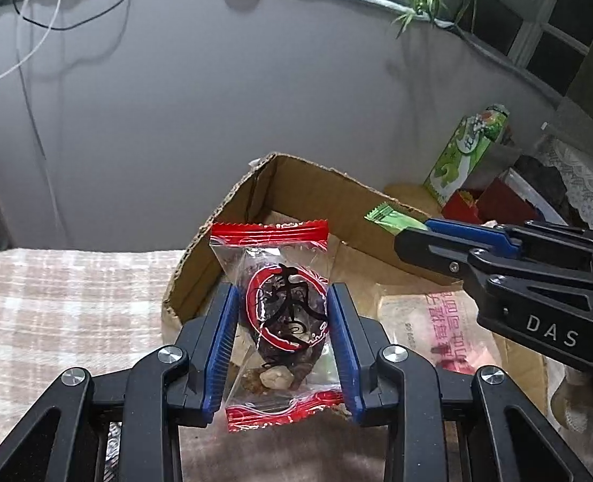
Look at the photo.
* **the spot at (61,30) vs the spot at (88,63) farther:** The spot at (88,63)
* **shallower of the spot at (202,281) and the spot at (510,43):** The spot at (202,281)
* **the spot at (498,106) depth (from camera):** 708 millimeters
